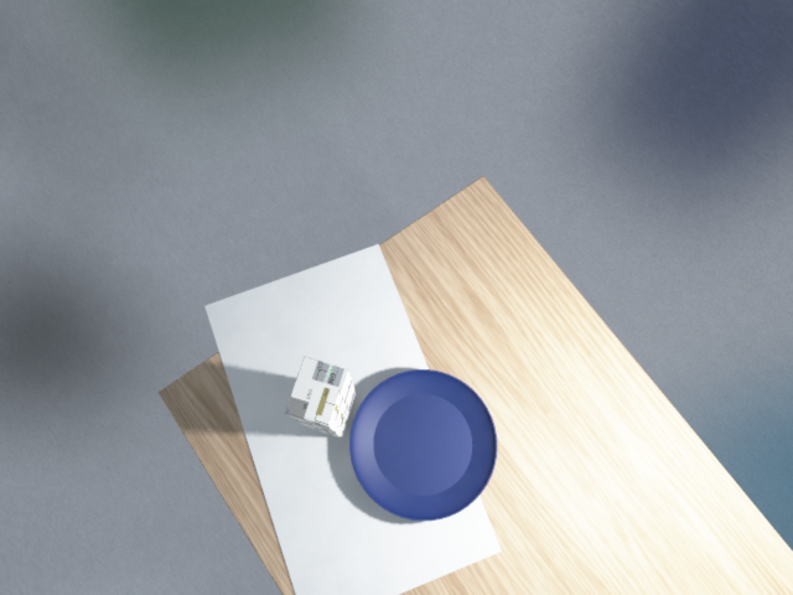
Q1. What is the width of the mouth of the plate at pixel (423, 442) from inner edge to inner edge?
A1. 24.5cm

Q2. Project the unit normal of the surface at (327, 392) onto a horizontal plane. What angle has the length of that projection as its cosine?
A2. 90°

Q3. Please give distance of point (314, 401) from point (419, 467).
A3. 30.1cm

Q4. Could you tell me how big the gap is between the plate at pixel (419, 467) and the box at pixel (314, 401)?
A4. 1.2cm

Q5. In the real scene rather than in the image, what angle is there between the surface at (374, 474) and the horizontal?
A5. 26°

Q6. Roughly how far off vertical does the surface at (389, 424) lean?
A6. 90°

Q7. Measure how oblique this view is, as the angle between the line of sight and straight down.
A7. 16°

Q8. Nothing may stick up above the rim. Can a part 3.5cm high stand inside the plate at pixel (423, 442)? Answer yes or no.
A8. no

